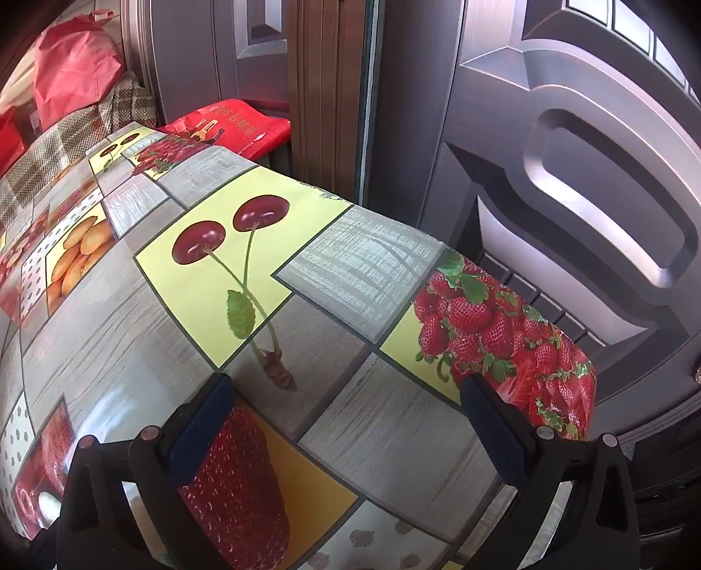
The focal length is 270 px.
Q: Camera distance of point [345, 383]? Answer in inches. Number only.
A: 4.3
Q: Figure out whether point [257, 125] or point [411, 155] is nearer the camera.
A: point [411, 155]
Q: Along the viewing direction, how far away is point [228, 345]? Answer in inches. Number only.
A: 4.6
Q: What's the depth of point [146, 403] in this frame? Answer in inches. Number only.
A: 3.8
